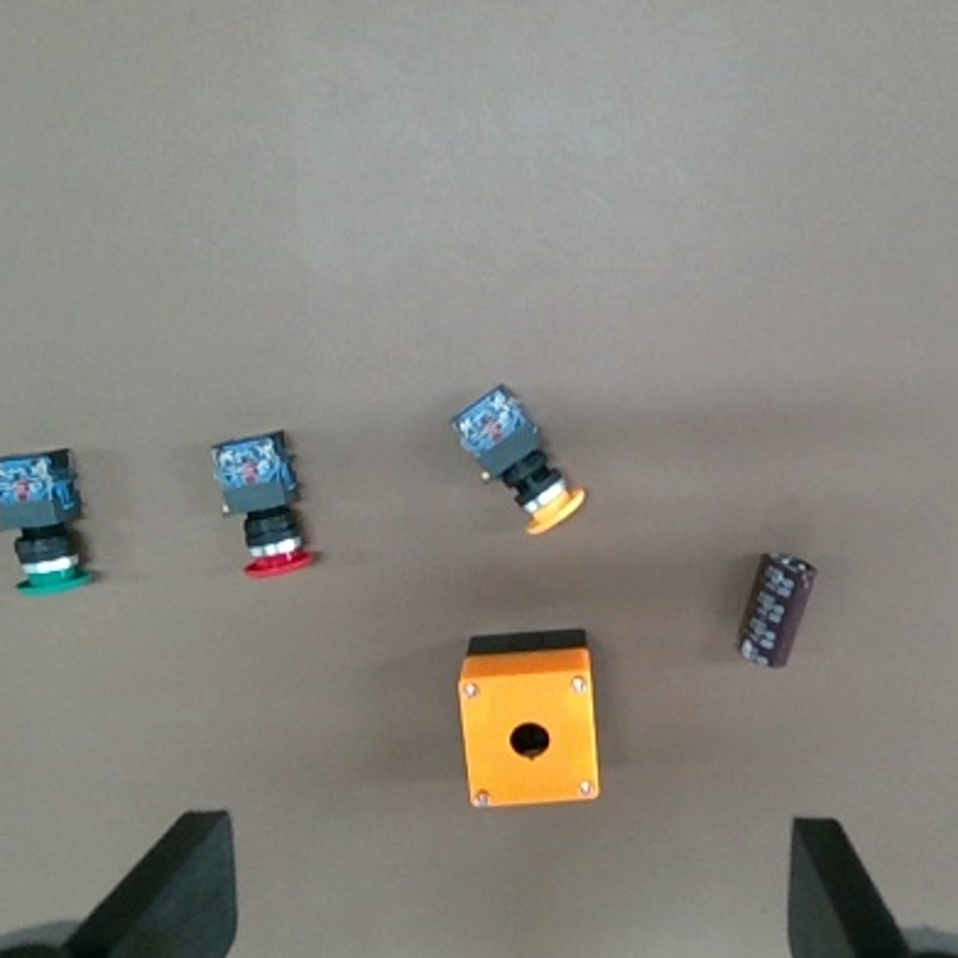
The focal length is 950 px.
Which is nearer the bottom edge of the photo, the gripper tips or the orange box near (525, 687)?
The gripper tips
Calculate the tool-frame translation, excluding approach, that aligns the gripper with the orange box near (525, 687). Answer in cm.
left by 1.8, down by 8.4
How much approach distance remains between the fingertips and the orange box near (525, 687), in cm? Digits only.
34.4
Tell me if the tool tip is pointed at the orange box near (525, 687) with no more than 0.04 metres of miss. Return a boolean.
False
